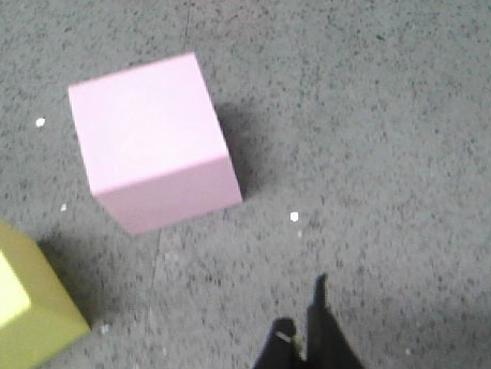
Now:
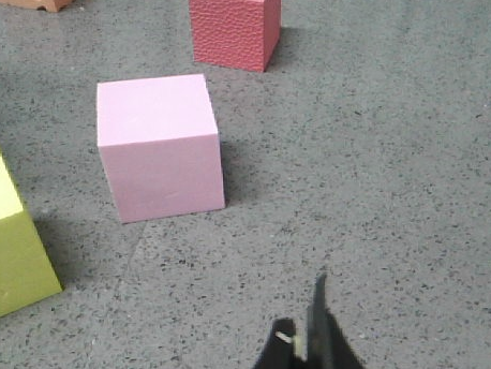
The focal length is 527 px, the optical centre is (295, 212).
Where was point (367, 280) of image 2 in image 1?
[408, 280]
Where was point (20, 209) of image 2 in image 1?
[27, 303]
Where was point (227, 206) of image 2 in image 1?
[245, 199]
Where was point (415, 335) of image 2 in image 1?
[462, 342]
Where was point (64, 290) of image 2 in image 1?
[92, 327]
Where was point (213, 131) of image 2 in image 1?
[221, 151]
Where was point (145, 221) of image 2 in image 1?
[158, 230]
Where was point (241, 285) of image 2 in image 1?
[275, 302]
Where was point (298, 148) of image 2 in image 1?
[315, 103]
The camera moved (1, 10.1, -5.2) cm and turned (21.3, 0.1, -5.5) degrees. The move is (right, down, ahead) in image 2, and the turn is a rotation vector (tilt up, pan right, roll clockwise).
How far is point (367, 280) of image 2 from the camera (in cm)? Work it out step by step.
Same point in image 1: (408, 280)
Lens distortion: small
With the camera's turn undone = (408, 280) rotated by (-21.3, -0.1, 5.5) degrees = (404, 512)
Disparity in y = 512 - 280 = 232 px
Pixels from centre = 512 - 212 = 300 px
Depth = (focal length · move down - pixels from centre · move ahead) / disparity = (527 · 10.1 - 300 · (-5.2)) / 232 = (5322.7 - (-1560)) / 232 = 6882.7 / 232 = 29.7 cm
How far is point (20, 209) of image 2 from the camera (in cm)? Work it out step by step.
Same point in image 1: (27, 303)
Lens distortion: small
With the camera's turn undone = (27, 303) rotated by (-21.3, -0.1, 5.5) degrees = (-30, 497)
Disparity in y = 497 - 209 = 288 px
Pixels from centre = 497 - 212 = 285 px
Depth = (focal length · move down - pixels from centre · move ahead) / disparity = (527 · 10.1 - 285 · (-5.2)) / 288 = (5322.7 - (-1482)) / 288 = 6804.7 / 288 = 23.6 cm
